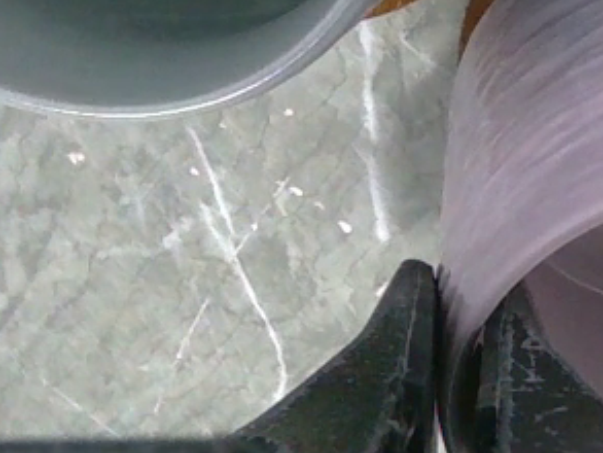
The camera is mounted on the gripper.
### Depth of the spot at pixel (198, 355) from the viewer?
281 millimetres

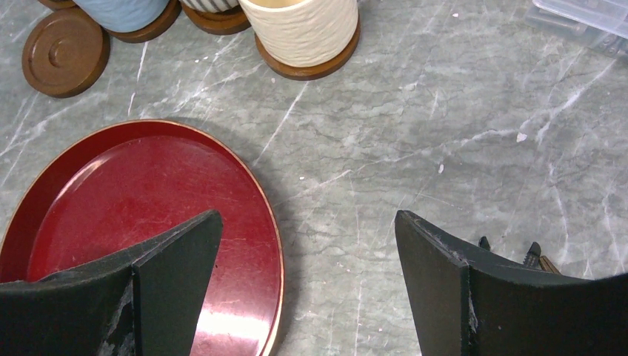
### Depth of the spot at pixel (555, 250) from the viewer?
265 millimetres

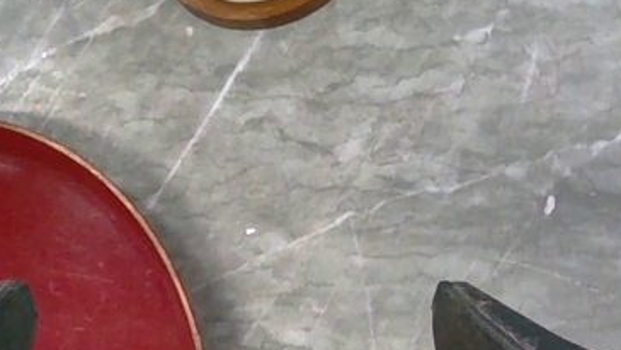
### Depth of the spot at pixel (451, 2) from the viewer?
350 millimetres

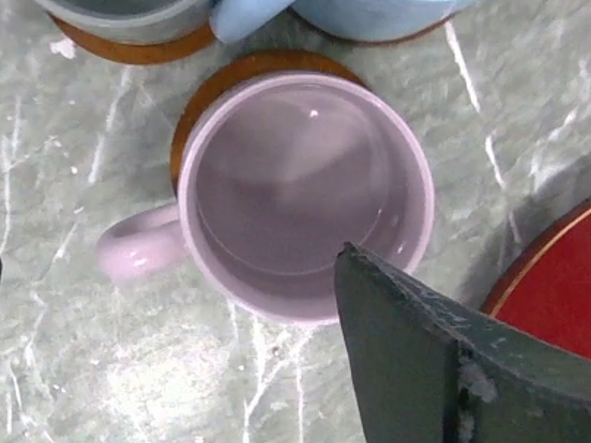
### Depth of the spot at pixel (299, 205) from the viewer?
314 millimetres

